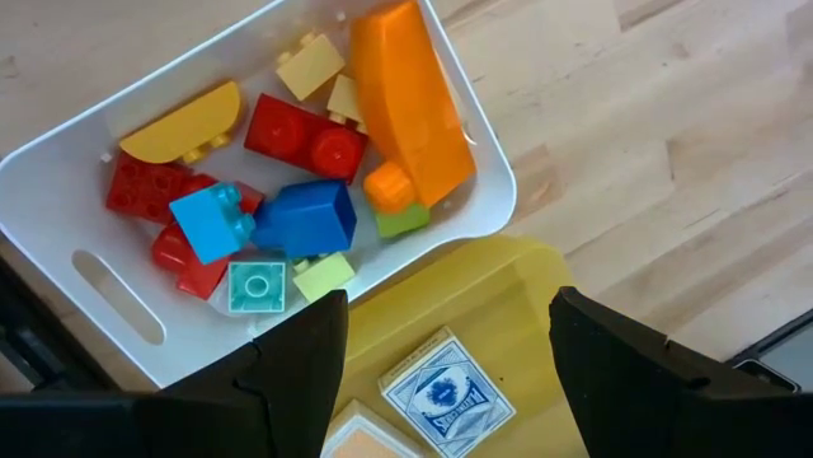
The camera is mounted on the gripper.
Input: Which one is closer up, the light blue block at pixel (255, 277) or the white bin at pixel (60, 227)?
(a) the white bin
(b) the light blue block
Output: a
